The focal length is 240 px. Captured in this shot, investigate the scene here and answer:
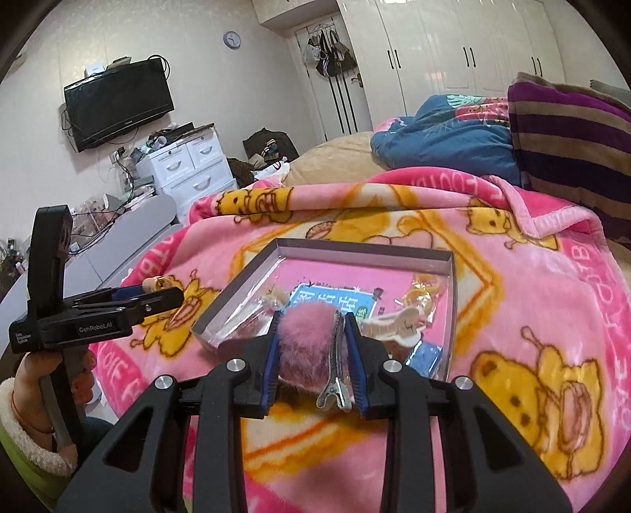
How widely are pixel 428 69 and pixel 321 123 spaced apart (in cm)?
176.9

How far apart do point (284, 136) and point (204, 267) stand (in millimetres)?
2070

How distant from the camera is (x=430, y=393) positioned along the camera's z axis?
67mm

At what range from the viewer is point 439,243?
370 mm

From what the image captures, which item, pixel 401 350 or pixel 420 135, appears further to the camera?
pixel 420 135

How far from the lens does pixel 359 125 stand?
282.8 centimetres

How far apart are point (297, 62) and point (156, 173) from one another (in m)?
2.715

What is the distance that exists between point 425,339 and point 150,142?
1760 millimetres

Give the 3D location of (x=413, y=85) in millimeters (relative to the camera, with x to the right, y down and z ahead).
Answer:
(997, -1756, 1809)

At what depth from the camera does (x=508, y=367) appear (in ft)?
0.579

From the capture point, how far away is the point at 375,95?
6.756 ft

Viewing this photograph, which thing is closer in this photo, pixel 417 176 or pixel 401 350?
pixel 401 350

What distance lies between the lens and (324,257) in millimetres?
406

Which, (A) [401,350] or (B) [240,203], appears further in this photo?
(B) [240,203]

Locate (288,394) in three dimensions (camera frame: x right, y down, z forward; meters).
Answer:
(-0.028, 0.144, 0.231)

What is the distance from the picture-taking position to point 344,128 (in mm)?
2962

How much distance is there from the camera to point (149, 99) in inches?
42.10
